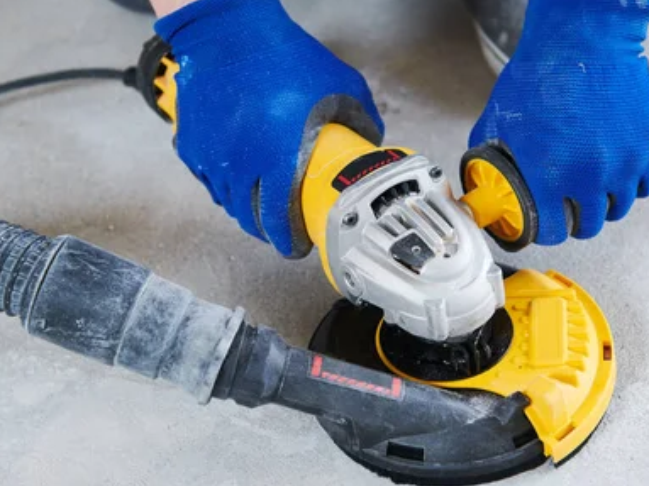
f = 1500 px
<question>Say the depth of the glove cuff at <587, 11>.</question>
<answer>Somewhere near 930 millimeters.</answer>
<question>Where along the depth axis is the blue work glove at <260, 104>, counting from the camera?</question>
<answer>940 millimeters.</answer>
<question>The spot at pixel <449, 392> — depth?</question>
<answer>I'd say 893 millimeters.</answer>
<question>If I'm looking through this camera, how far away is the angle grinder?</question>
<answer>Looks like 845 millimeters.</answer>
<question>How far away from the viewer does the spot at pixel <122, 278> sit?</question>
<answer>It's about 871 millimeters away.</answer>
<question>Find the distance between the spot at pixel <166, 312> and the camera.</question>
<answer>Its depth is about 862 millimeters.</answer>
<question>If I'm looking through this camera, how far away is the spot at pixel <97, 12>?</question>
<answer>It's about 1316 millimeters away.</answer>
